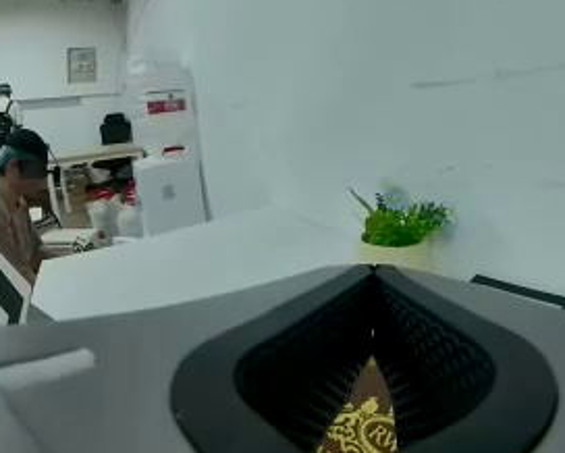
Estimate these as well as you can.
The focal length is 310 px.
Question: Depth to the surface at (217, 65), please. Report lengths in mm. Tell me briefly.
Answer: Seen from the camera, the surface at (217, 65) lies at a depth of 1106 mm.

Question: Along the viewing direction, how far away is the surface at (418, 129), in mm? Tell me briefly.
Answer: Along the camera's viewing axis, the surface at (418, 129) is 441 mm out.

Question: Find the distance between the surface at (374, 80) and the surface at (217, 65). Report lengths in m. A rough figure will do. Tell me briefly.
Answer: The estimated distance from the surface at (217, 65) to the surface at (374, 80) is 0.83 m.

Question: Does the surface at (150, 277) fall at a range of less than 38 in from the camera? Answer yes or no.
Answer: Yes

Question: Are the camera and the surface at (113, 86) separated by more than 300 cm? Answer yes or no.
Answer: Yes

